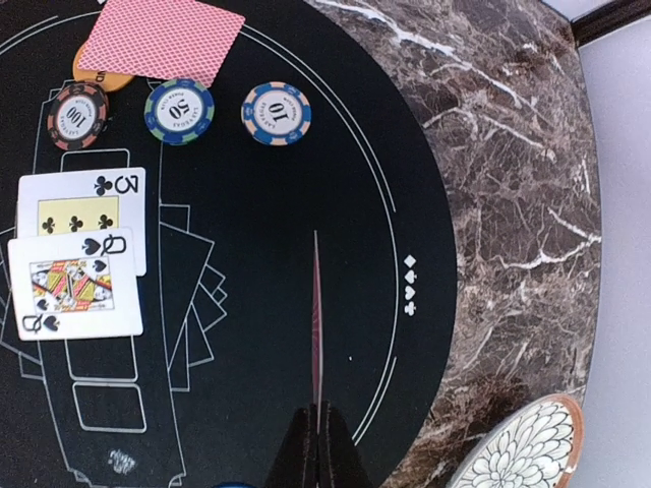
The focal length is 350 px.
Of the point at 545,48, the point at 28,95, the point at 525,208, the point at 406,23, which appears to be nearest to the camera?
the point at 28,95

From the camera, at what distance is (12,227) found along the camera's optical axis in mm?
159

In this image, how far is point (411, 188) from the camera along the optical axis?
23.3cm

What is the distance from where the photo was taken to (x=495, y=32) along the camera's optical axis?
0.27 m

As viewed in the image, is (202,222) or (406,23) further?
(406,23)

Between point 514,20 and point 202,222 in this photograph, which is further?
point 514,20

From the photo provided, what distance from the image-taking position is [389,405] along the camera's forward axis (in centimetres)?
22.6

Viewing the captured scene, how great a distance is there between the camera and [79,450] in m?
0.17

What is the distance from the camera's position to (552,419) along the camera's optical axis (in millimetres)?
263

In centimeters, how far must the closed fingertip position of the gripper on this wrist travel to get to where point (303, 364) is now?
11.9

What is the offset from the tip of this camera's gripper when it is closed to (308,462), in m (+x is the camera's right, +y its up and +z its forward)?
(-0.002, 0.005, -0.028)

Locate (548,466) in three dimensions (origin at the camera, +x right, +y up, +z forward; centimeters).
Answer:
(25.6, -24.3, 27.0)

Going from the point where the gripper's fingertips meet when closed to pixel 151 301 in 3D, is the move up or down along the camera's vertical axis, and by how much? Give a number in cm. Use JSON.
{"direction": "up", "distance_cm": 1.9}

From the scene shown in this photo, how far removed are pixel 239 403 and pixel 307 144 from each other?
0.547ft

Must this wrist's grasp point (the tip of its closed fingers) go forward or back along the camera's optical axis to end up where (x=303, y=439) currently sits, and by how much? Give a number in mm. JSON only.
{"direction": "back", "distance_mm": 21}

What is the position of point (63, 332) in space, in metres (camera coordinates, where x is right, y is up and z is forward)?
(-0.153, -0.053, 0.168)

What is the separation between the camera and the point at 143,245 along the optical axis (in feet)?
0.60

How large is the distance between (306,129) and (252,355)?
0.451ft

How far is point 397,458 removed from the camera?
0.23 meters

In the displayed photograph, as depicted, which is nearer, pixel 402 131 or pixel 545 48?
pixel 402 131

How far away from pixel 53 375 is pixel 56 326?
33 millimetres

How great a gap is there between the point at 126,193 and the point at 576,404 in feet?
1.35

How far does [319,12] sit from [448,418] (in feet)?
1.07

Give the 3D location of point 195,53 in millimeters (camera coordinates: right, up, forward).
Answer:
(-76, 121, 189)

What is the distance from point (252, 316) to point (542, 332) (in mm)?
268

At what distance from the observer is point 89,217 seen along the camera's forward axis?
174 millimetres

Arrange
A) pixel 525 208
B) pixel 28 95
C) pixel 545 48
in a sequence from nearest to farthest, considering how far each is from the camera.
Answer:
pixel 28 95 → pixel 525 208 → pixel 545 48
